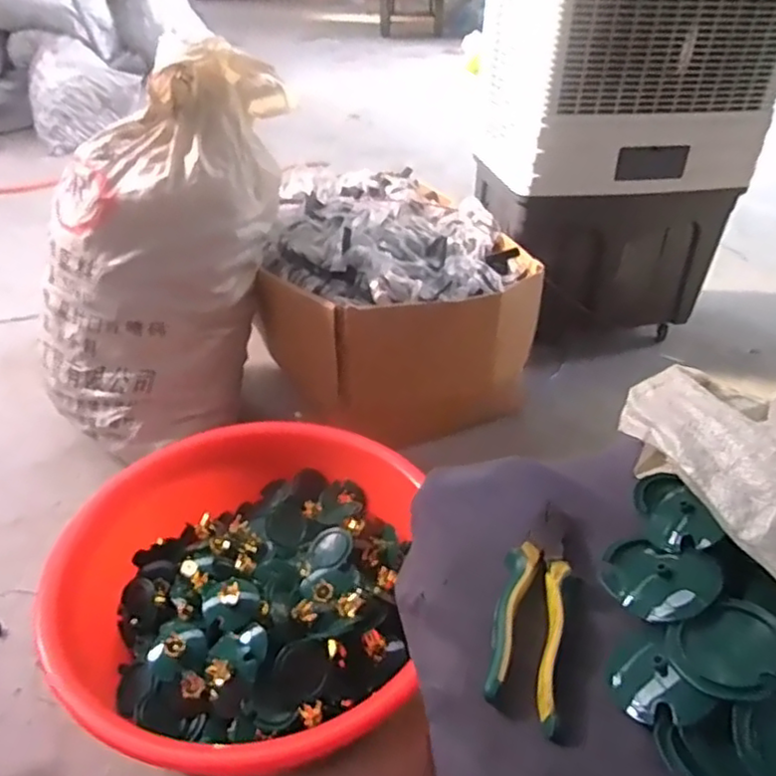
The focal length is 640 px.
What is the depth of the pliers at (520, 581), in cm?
49.0
